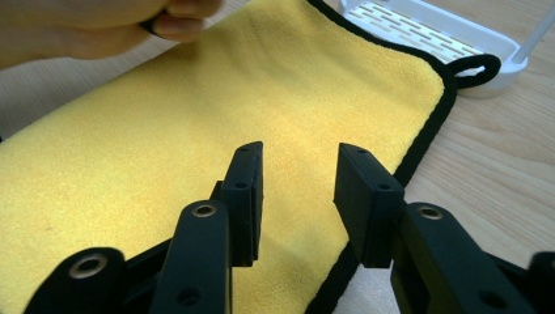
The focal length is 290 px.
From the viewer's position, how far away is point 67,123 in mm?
175

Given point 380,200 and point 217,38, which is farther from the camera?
point 217,38

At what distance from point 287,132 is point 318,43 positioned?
0.320 feet

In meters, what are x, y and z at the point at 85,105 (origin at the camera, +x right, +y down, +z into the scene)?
(-0.126, -0.034, 0.185)

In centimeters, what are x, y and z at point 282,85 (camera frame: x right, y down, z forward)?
(0.4, -5.4, 21.5)

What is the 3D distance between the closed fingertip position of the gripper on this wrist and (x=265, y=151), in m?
0.072

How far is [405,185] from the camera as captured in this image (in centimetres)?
16.0

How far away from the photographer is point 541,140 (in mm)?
201

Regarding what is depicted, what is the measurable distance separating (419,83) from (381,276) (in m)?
0.143

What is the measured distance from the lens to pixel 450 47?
24.8 centimetres

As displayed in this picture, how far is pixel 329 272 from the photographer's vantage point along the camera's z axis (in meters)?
0.138

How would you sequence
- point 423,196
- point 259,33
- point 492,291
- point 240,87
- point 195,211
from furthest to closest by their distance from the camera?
1. point 259,33
2. point 240,87
3. point 423,196
4. point 195,211
5. point 492,291

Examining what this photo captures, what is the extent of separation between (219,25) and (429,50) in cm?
18.2

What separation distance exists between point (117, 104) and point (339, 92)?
0.156 meters

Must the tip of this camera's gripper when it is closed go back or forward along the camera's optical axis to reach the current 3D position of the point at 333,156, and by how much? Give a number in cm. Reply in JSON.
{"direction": "forward", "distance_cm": 6.7}

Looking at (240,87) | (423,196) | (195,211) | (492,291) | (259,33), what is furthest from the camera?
(259,33)

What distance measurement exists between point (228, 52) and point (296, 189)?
0.130 metres

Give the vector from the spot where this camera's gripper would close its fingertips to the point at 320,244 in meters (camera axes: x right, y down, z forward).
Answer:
(0.013, 0.038, 0.034)

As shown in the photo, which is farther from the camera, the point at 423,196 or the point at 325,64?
the point at 325,64

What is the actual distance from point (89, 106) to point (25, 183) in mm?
59

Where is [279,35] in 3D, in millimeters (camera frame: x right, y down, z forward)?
(2, -102, 239)

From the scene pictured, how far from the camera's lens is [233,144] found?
0.183m

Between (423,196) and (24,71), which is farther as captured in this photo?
(24,71)

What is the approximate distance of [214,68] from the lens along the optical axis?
220 millimetres

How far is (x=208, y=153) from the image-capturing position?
177 millimetres

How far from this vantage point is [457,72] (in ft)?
0.712

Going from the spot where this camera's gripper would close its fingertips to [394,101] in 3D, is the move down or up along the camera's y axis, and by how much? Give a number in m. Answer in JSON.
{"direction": "up", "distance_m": 0.047}
